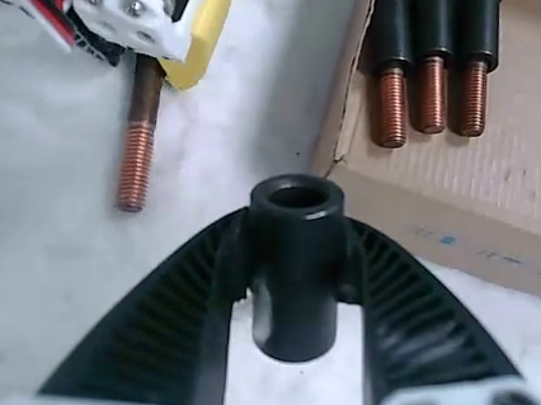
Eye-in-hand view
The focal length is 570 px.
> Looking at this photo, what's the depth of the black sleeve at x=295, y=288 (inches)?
4.6 in
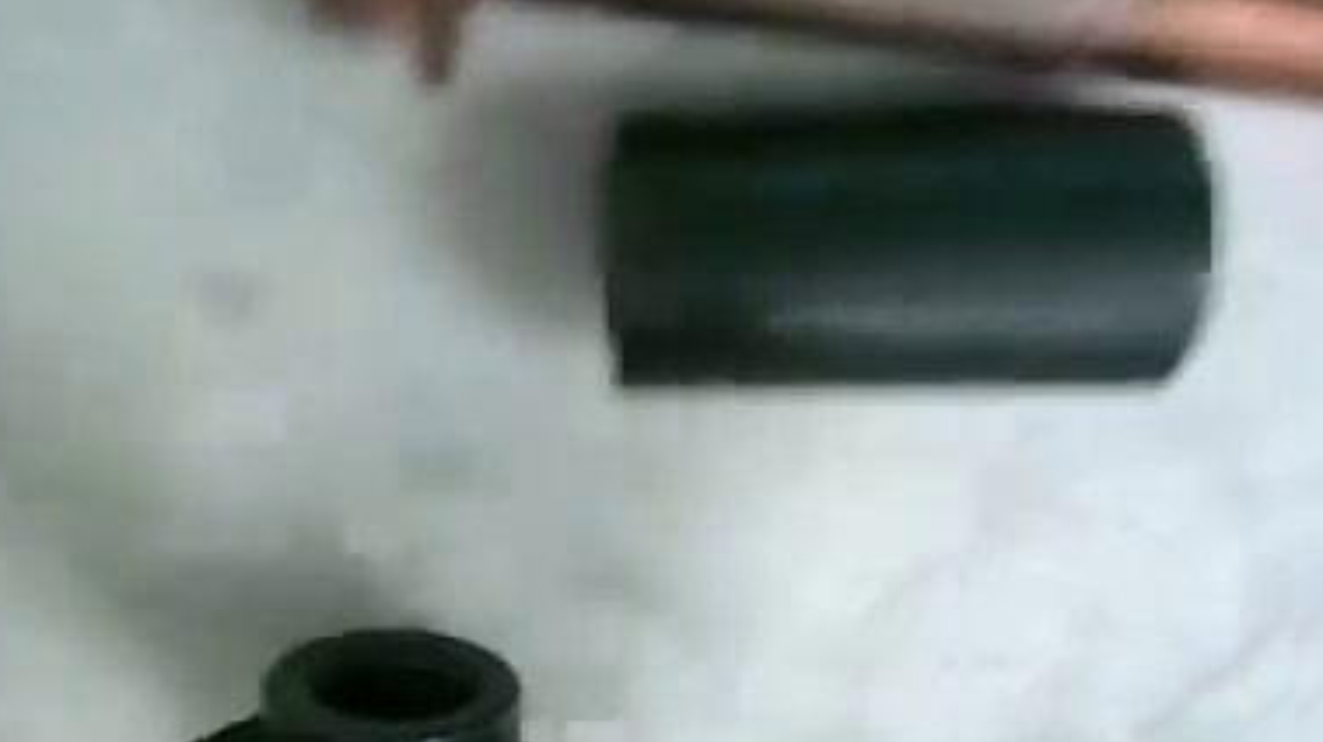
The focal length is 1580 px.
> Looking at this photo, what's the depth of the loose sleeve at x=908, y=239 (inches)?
3.7 in
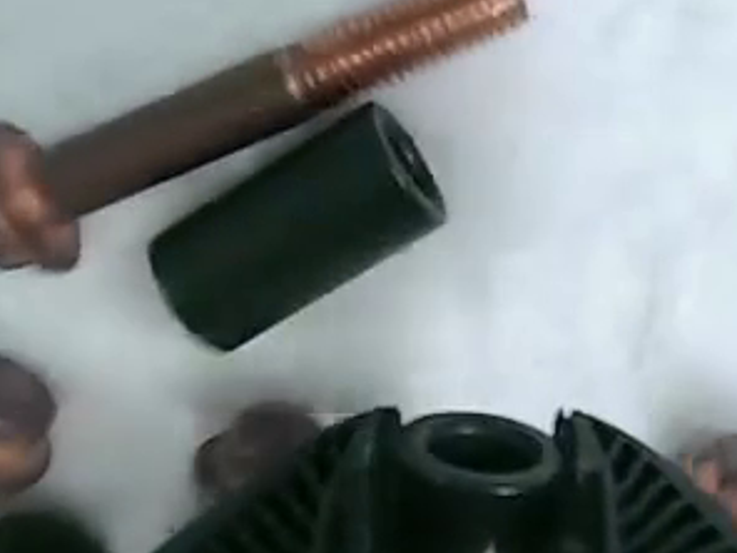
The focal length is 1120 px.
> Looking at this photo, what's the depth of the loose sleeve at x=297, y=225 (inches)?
5.3 in
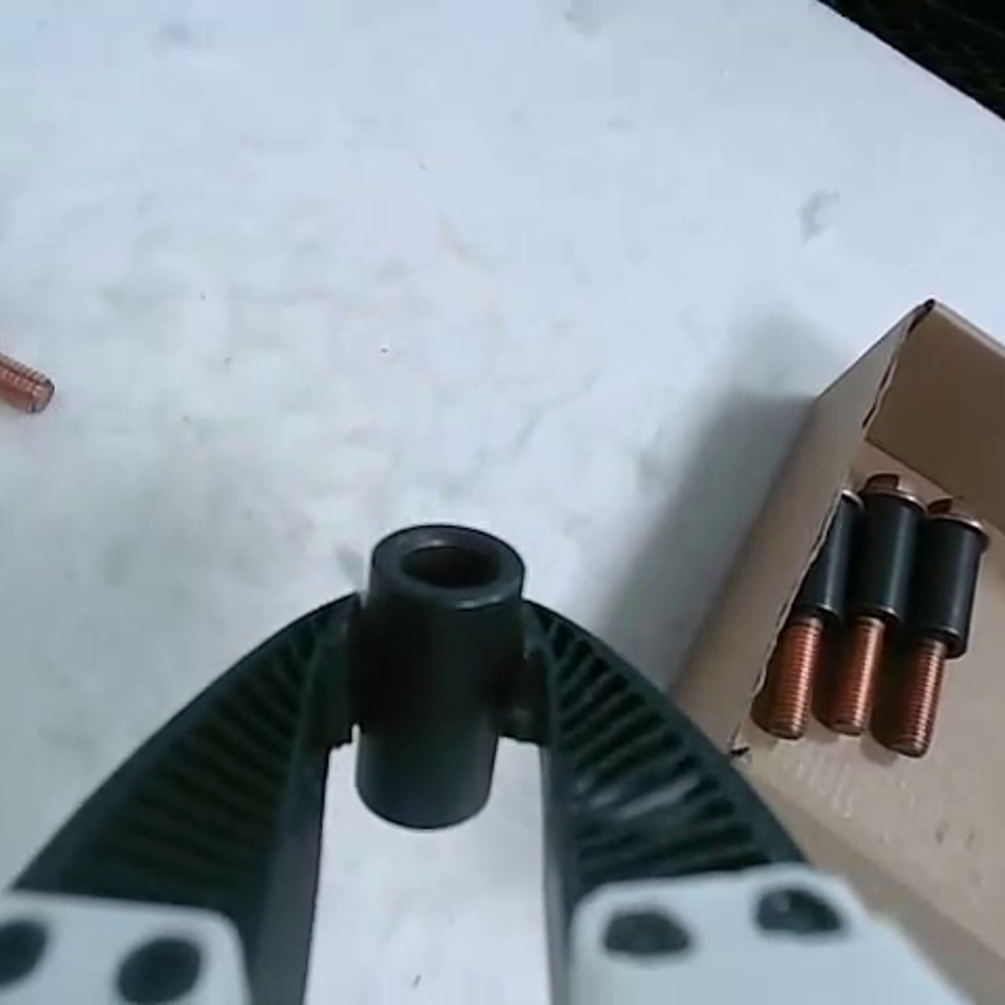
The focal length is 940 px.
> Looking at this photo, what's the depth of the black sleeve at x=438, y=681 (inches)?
4.7 in
